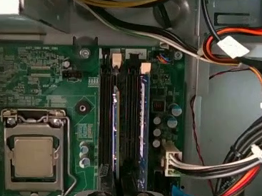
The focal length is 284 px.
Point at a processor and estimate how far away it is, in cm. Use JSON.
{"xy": [34, 157], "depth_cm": 21.9}
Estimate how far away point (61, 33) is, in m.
0.224
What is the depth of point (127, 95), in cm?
21.5
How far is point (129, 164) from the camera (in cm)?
21.9
